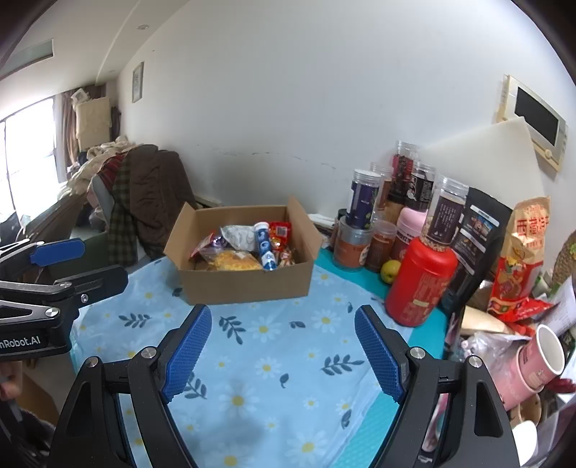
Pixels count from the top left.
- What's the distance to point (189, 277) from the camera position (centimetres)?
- ~33.9 cm
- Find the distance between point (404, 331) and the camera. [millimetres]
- ~345 mm
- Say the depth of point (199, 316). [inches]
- ~3.9 in
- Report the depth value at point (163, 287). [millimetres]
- ~396 mm
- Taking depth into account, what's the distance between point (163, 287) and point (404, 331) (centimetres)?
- ~47.4 cm
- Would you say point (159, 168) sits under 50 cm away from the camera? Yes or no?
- no
